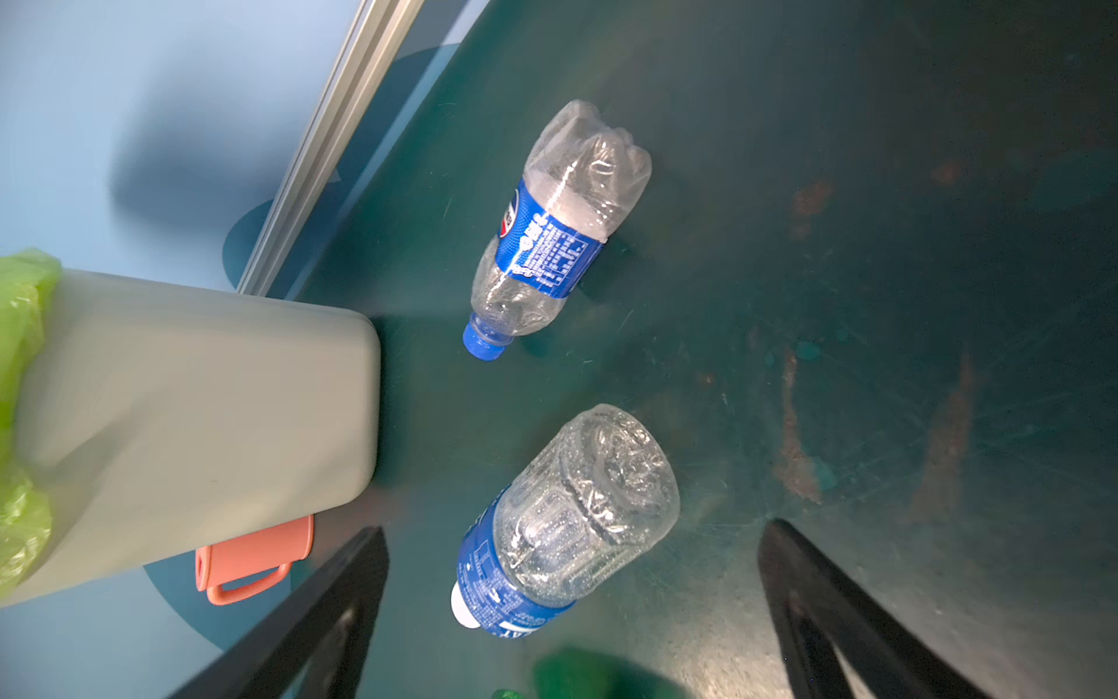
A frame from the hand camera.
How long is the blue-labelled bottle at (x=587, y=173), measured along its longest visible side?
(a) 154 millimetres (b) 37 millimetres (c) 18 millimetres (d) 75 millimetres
a
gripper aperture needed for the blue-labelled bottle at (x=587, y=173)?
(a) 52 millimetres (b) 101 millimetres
a
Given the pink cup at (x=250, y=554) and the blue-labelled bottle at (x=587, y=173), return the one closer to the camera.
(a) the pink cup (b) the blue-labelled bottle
b
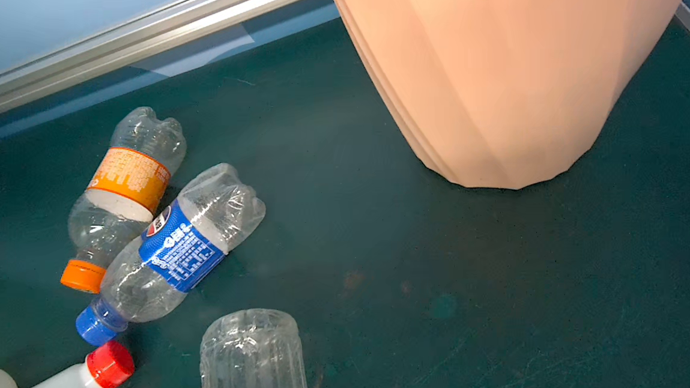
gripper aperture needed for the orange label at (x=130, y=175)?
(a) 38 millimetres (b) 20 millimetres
a
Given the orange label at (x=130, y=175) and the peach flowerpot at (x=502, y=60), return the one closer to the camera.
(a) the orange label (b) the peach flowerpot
b
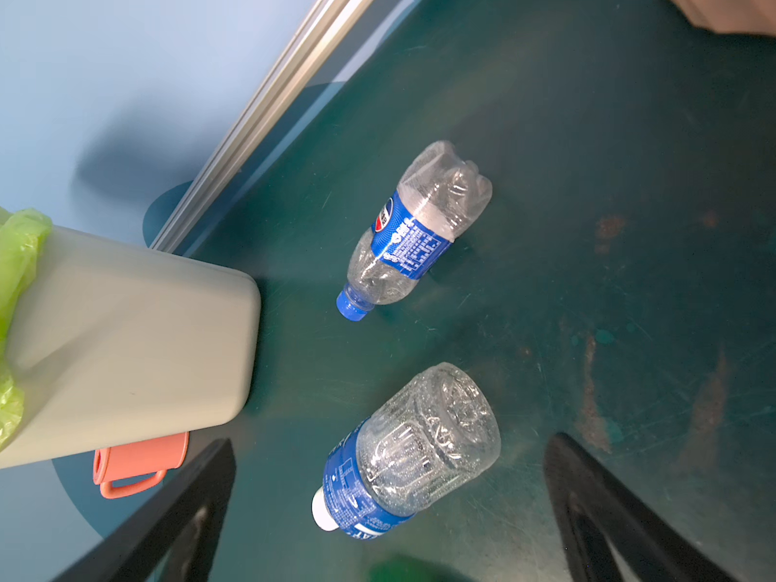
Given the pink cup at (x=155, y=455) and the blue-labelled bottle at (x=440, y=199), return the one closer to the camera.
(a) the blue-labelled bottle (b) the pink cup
a
